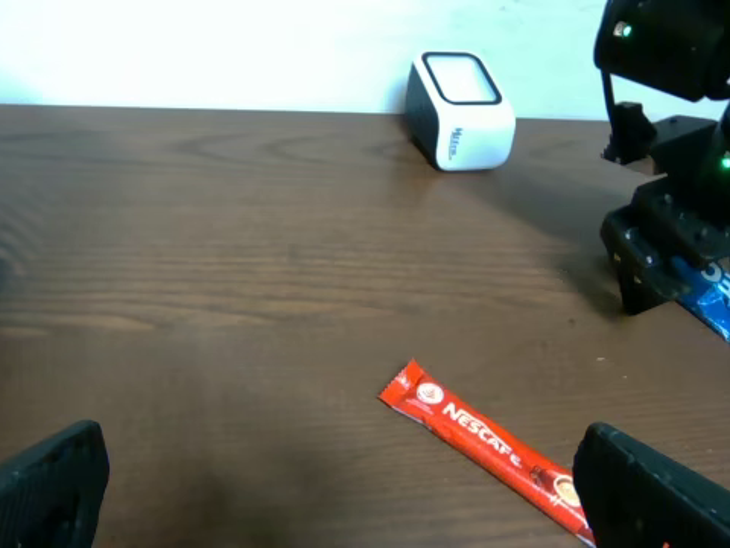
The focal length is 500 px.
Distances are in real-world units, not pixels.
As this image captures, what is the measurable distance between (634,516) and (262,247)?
0.33m

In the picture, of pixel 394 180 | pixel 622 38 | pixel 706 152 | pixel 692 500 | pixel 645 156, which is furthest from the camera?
pixel 394 180

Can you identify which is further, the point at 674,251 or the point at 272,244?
the point at 272,244

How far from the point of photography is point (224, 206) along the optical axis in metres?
0.42

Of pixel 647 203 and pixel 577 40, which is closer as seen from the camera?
pixel 647 203

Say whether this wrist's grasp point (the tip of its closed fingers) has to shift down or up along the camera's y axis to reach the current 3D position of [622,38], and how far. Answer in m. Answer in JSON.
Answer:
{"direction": "up", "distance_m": 0.163}

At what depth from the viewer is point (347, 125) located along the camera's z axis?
0.58 meters

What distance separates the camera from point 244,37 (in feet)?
1.75

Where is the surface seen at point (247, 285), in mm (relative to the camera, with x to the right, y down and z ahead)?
(-84, 8, 348)

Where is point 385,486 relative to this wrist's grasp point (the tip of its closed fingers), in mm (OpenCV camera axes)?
(16, 73, 154)

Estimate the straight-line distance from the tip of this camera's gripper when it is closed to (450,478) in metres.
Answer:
0.18

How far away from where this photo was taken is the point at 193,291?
0.34 meters

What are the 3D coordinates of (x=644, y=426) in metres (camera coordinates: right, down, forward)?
(0.166, 0.091, 0.302)

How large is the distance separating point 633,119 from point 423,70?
224 millimetres

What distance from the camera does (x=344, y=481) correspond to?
0.812 feet

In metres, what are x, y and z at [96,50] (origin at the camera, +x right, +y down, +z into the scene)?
(-0.287, -0.238, 0.509)

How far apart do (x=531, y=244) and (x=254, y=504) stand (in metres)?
0.32

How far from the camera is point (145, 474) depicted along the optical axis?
0.769 ft

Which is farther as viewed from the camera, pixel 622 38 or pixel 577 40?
pixel 577 40

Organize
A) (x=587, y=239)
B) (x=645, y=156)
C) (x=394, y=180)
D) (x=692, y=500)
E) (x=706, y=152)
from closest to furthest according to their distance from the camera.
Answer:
(x=692, y=500) → (x=706, y=152) → (x=645, y=156) → (x=587, y=239) → (x=394, y=180)

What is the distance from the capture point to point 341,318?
33.6 cm

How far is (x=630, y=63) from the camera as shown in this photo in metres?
0.28

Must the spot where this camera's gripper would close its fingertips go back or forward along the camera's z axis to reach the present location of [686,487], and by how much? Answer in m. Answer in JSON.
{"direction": "back", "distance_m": 0.025}

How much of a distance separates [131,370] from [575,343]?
0.951 ft

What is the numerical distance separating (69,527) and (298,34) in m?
0.55

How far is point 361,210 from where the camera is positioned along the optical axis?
0.44 meters

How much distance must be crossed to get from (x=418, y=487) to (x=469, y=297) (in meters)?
0.16
